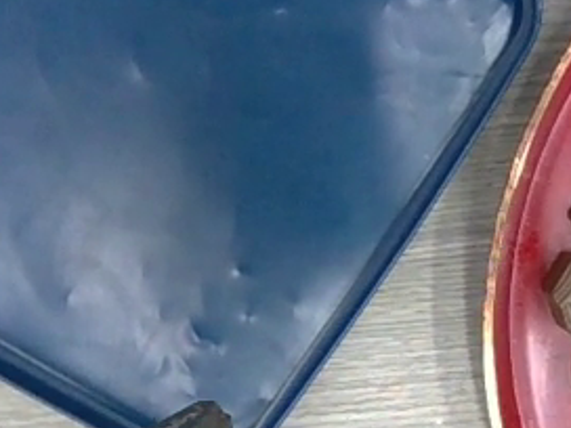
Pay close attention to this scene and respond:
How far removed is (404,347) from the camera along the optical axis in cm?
28.3

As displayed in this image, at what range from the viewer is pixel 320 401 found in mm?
287

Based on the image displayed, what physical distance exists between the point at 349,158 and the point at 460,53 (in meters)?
0.045

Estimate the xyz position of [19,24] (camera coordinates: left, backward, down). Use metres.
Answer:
(0.072, -0.284, -0.052)

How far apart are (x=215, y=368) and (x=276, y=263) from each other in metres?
0.038

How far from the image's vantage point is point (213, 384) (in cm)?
28.7

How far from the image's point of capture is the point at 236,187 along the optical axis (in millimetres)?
282

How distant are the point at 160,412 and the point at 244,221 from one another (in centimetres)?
6.5

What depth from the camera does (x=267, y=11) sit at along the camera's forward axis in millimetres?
277

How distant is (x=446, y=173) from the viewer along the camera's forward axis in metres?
0.270

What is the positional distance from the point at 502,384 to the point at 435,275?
0.135 ft

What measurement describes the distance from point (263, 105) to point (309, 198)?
3.0 cm

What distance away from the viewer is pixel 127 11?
0.922ft

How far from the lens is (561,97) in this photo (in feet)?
0.839

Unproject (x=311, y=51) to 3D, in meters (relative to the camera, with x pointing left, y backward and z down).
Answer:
(-0.009, -0.276, -0.047)

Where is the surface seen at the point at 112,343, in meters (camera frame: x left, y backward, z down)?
(0.051, -0.289, 0.040)

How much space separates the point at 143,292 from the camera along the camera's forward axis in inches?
11.29

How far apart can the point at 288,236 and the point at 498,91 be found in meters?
0.076

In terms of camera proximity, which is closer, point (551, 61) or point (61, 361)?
point (551, 61)
